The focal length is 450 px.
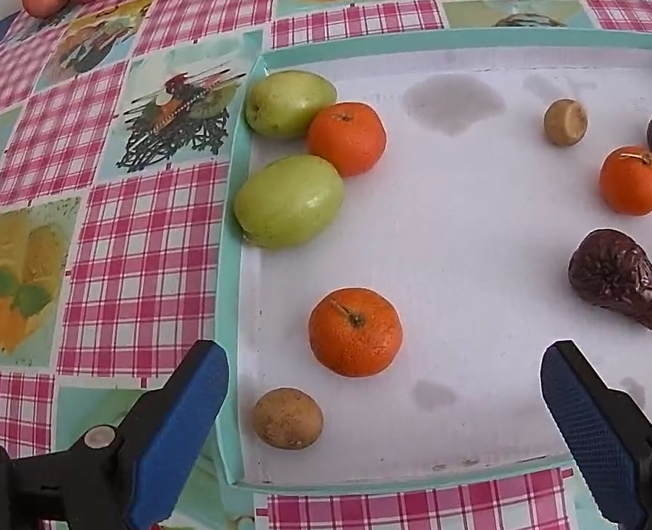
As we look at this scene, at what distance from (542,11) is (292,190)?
0.238 m

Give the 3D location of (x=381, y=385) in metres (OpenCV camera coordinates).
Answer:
(0.022, 0.051, 0.180)

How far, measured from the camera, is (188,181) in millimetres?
247

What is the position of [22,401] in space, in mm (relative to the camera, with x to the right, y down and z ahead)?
(-179, 82, 206)

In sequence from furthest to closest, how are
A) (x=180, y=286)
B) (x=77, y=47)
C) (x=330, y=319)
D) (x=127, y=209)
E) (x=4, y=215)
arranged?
1. (x=77, y=47)
2. (x=4, y=215)
3. (x=127, y=209)
4. (x=180, y=286)
5. (x=330, y=319)

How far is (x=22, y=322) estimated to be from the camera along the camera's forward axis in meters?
0.229

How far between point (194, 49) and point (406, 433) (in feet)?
0.971

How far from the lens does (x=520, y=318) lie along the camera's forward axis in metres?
0.179

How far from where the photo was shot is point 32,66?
13.78 inches

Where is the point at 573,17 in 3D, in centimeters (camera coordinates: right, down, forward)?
(17.9, -18.1, 25.1)

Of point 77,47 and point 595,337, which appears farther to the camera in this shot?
point 77,47

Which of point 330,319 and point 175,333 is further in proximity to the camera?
point 175,333

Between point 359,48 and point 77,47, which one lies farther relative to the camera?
point 77,47

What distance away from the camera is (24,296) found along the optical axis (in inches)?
9.31

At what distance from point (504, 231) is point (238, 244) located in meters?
0.125

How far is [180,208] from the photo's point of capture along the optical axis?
0.240m

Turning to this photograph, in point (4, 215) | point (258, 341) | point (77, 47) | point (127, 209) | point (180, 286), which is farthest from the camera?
point (77, 47)

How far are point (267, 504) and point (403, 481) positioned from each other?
58mm

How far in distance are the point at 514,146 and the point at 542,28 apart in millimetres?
84

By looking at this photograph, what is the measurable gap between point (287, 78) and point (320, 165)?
0.199 feet

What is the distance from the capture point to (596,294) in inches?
6.27

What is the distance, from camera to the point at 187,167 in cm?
25.2

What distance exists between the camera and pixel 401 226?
0.209 metres
